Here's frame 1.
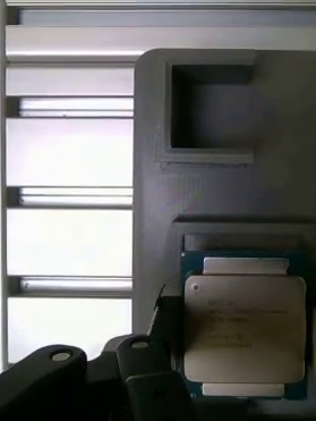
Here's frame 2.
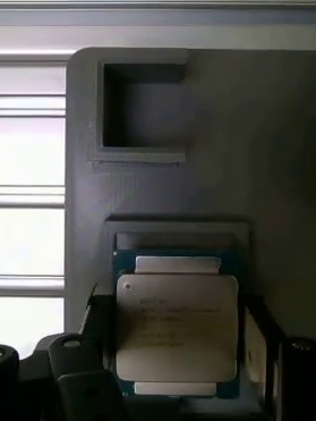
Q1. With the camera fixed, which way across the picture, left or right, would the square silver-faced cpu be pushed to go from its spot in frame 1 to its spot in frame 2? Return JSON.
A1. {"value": "left"}

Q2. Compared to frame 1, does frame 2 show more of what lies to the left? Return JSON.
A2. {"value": "no"}

